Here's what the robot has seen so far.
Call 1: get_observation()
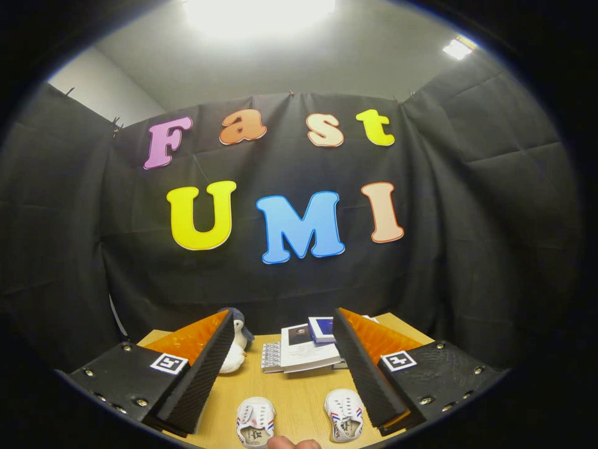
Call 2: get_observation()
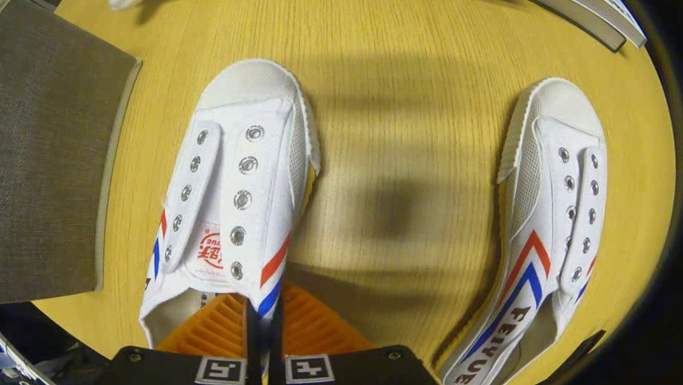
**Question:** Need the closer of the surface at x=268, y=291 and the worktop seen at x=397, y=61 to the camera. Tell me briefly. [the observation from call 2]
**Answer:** Going with the surface at x=268, y=291.

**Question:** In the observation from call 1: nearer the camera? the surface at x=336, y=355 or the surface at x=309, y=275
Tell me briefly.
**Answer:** The surface at x=336, y=355, I think.

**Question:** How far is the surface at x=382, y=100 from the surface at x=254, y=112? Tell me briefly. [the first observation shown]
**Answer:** Close to 0.815 meters.

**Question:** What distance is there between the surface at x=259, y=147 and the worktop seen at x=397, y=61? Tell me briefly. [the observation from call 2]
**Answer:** I'd say 0.136 meters.

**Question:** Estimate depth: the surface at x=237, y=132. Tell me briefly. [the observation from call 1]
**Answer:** About 0.899 meters from the camera.

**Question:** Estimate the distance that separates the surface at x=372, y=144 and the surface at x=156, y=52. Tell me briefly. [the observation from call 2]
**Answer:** Approximately 0.234 meters.

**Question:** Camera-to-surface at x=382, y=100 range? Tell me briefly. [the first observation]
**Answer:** Depth: 0.999 meters.

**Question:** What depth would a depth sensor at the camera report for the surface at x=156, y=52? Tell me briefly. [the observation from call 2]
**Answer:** Approximately 0.209 meters.

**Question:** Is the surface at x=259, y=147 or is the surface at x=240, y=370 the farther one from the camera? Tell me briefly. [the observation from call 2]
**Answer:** The surface at x=259, y=147 lies farther out.

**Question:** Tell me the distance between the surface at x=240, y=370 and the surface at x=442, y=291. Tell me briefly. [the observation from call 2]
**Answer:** approx 0.156 meters

